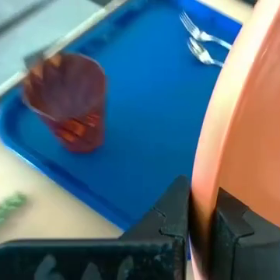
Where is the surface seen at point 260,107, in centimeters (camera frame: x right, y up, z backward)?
(5.5, 1.5, -10.9)

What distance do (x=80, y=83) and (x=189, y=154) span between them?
0.640 ft

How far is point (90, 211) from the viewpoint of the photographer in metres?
0.350

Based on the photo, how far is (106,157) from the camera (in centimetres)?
38.9

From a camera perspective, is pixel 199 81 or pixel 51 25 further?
pixel 51 25

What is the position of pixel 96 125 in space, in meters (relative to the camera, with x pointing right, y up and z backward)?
(-0.054, 0.018, -0.330)

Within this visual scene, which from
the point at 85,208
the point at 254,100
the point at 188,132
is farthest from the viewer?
the point at 188,132

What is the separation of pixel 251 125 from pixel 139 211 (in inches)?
10.61

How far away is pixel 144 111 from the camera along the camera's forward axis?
0.440 metres

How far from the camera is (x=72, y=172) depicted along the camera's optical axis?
37.3 cm

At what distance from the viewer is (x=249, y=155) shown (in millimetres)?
113

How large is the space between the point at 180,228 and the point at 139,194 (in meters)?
0.308

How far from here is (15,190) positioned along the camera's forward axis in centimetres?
35.7

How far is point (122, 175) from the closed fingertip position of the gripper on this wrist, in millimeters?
276

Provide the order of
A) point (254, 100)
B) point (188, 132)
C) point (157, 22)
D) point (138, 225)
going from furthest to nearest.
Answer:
point (157, 22)
point (188, 132)
point (254, 100)
point (138, 225)

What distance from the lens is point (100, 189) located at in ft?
1.196

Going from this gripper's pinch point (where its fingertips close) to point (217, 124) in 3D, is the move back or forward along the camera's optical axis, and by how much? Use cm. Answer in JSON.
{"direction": "back", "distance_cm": 3.2}

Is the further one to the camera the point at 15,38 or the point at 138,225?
the point at 15,38

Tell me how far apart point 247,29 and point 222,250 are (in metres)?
0.066

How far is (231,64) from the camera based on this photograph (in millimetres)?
76

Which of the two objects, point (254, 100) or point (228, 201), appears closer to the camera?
point (228, 201)

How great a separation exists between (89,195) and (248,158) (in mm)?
269

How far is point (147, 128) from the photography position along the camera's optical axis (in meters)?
0.423

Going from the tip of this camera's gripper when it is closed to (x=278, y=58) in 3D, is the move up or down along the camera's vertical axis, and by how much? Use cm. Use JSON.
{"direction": "up", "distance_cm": 5.6}

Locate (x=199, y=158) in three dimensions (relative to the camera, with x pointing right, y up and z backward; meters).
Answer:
(0.019, -0.006, -0.081)

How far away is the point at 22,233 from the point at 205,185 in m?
0.319

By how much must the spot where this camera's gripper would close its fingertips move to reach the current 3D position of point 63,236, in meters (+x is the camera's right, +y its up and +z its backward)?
(-0.120, -0.102, -0.225)
